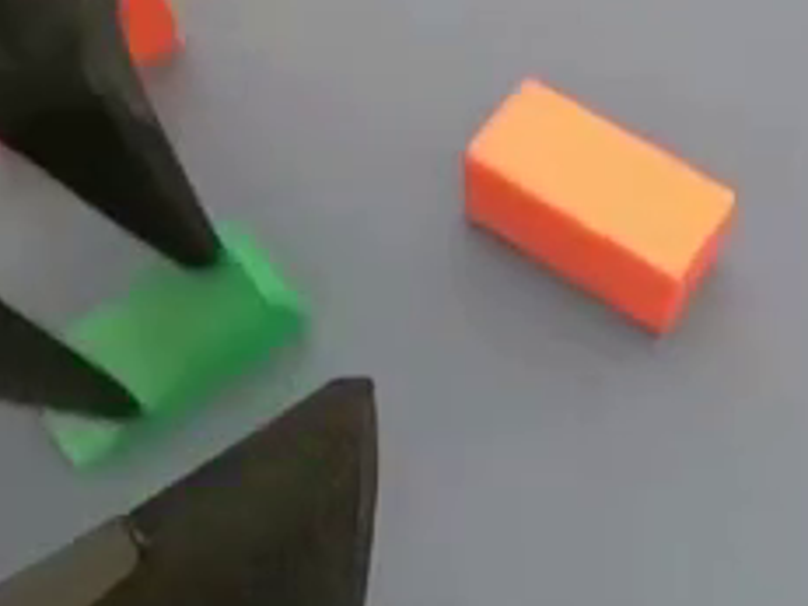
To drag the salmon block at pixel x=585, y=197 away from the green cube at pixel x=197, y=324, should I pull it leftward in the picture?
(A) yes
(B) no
B
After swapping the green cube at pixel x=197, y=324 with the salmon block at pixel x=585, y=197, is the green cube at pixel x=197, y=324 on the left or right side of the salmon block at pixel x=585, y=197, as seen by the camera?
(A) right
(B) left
A
